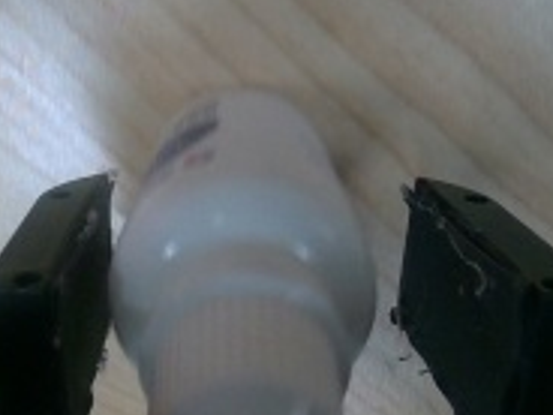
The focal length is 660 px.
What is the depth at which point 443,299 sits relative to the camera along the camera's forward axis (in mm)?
90

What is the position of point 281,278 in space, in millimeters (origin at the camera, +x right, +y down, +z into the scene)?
(0, 8, 71)

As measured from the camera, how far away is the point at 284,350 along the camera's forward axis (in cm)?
6.5

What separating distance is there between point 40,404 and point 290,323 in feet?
0.10

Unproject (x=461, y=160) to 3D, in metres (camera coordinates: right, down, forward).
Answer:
(0.033, -0.008, 0.122)

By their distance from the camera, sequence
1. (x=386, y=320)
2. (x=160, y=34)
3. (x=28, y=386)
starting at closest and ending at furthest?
(x=28, y=386) → (x=160, y=34) → (x=386, y=320)

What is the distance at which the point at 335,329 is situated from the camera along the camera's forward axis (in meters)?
0.07

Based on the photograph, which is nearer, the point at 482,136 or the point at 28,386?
the point at 28,386

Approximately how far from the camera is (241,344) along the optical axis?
0.06 metres

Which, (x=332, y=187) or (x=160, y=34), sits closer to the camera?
(x=332, y=187)

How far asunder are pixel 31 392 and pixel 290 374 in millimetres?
29

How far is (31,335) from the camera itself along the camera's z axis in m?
0.07

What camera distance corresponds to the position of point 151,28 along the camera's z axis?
109 mm

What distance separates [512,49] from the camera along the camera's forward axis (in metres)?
0.12

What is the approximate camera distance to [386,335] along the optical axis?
0.443 ft

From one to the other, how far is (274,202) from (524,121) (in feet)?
0.21

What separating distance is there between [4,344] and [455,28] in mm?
87

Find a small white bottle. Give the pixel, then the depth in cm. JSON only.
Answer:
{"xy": [241, 275], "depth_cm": 7.1}
